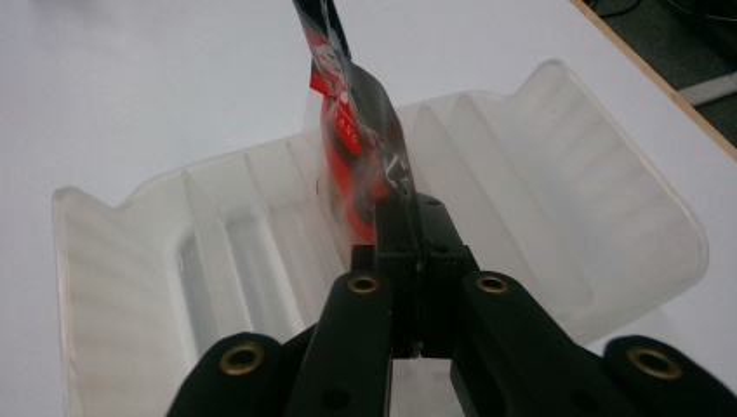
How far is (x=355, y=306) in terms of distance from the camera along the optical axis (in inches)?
2.67

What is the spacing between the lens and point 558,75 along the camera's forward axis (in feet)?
0.65

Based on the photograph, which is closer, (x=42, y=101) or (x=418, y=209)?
(x=418, y=209)

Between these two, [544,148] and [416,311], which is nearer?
[416,311]

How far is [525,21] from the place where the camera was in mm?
351

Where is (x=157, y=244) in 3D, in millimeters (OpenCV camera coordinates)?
(-123, 21, 220)

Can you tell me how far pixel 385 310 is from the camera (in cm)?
6.7

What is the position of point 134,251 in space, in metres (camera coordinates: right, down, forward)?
(-0.112, 0.021, 0.181)

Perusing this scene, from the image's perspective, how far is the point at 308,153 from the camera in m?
0.22

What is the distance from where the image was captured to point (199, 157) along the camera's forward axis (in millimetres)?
253

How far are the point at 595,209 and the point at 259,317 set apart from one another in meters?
0.19

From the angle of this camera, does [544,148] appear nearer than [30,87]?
Yes

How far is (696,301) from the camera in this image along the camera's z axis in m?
0.24

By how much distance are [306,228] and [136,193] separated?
3.68 inches

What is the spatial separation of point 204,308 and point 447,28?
0.980 feet

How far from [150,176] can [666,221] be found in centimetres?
28.7

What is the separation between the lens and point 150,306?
179 millimetres
